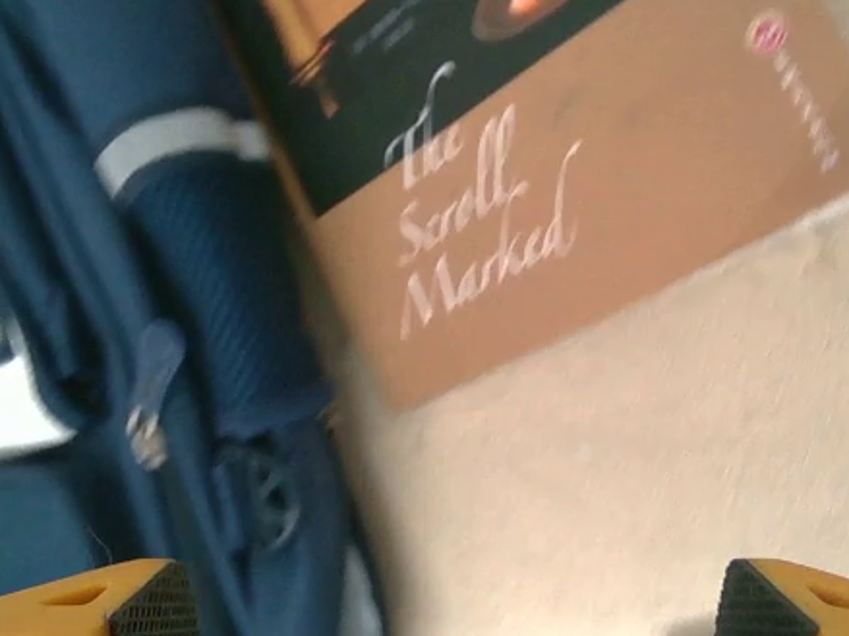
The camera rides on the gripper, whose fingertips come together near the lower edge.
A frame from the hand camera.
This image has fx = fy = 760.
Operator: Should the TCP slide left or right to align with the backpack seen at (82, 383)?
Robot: left
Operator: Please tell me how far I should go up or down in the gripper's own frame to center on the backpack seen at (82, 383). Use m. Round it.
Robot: down: 0.05 metres
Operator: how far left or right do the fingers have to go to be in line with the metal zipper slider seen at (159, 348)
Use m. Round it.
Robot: left: 0.08 metres
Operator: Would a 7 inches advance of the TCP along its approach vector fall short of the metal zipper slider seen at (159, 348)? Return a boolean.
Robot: false
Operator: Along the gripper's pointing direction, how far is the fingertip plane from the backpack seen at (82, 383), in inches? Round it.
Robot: 5 inches
